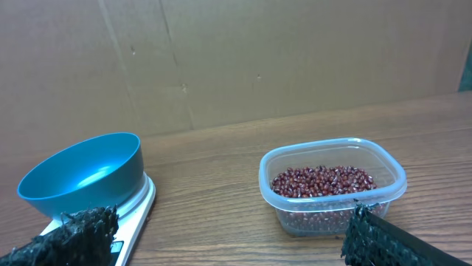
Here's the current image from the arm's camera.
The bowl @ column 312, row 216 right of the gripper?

Yes.

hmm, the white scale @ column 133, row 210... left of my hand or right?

Left.

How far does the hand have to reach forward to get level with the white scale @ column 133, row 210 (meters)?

0.199 meters.

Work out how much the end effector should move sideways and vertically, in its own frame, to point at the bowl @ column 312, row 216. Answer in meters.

Right by 0.083 meters and down by 0.118 meters.

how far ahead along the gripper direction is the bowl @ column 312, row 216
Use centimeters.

12.4 centimeters.

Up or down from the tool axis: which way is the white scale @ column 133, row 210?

Down.

